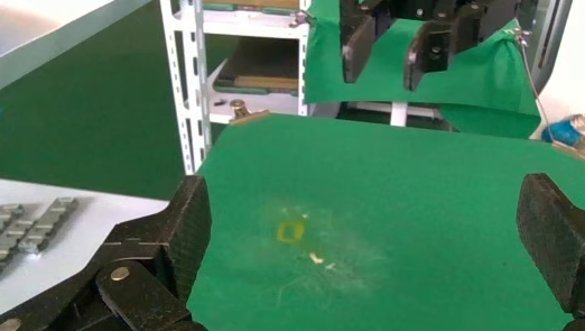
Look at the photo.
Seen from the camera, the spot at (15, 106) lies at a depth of 2.55 m.
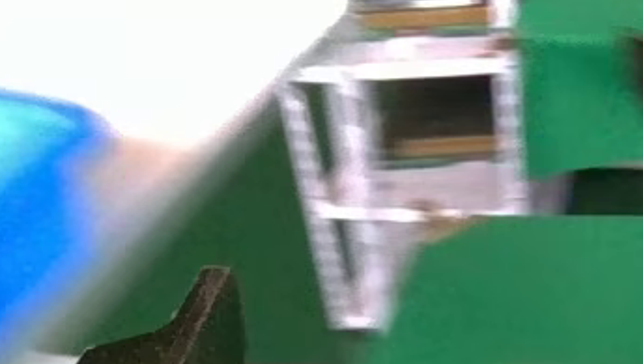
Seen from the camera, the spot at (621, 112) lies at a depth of 1.36 m.
